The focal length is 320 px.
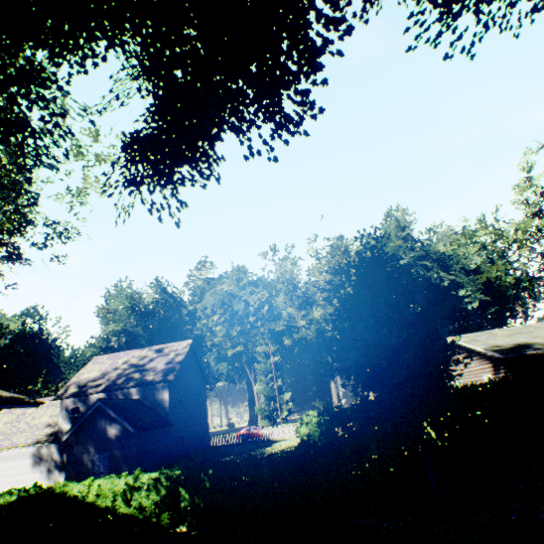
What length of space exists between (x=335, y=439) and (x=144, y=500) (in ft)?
23.5

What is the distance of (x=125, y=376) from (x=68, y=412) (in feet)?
17.7

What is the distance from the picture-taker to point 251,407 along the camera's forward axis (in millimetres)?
72191

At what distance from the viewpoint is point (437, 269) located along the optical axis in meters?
66.1

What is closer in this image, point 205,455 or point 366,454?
point 366,454

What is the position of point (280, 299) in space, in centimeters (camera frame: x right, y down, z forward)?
(165, 562, 6409)

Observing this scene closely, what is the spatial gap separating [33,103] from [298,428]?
1890 centimetres

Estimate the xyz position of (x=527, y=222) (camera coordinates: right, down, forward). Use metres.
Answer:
(25.90, -4.92, 33.45)

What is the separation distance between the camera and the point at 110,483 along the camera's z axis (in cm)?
1137

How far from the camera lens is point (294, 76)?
29.0ft

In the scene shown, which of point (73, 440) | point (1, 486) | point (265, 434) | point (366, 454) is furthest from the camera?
point (265, 434)

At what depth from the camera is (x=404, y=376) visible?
412 inches

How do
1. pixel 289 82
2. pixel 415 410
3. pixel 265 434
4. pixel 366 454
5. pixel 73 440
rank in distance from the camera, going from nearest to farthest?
pixel 289 82 < pixel 415 410 < pixel 366 454 < pixel 73 440 < pixel 265 434

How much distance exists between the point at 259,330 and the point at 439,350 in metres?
58.1

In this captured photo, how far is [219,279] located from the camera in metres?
73.4

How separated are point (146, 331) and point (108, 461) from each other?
49955mm

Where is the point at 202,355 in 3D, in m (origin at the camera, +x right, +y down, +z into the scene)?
(-15.70, 18.87, 69.93)

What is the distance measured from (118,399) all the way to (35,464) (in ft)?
35.8

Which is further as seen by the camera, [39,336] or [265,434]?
[39,336]

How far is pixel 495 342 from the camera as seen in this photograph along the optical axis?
2173 cm

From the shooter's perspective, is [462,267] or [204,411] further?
[462,267]

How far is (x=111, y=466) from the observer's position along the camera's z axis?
66.6 ft

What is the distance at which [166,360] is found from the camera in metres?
30.0
